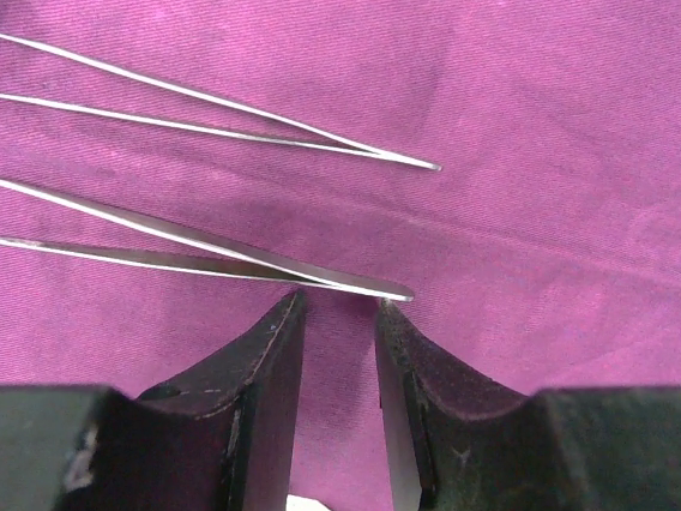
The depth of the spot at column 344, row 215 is 13.9 centimetres.
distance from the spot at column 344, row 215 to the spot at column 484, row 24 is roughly 6.4 centimetres
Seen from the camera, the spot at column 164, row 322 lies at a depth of 14.4 centimetres.
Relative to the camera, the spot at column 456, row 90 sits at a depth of 13.1 centimetres.
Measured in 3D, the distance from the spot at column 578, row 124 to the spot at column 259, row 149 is 9.5 centimetres.
